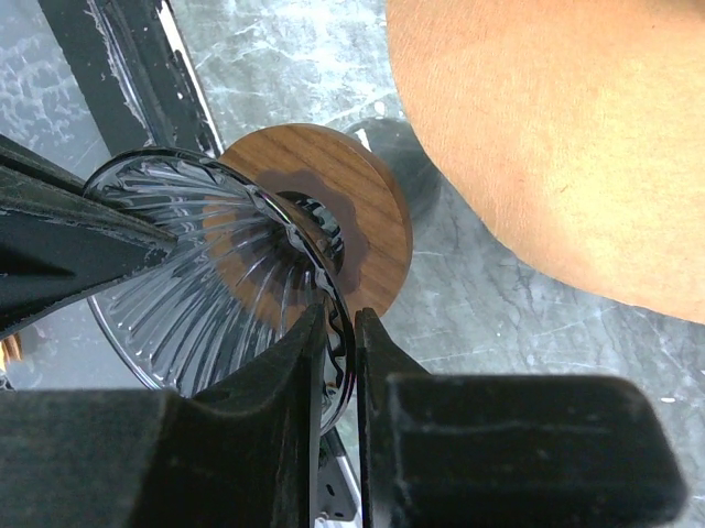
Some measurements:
### In a straight line, how far is the brown paper coffee filter at (551, 132) from the fingertips?
a) 86 millimetres
b) 185 millimetres
a) 86 millimetres

### In a straight line, how far is the dripper at (209, 275) from the fingertips?
a) 73 millimetres
b) 37 millimetres
c) 142 millimetres
a) 73 millimetres

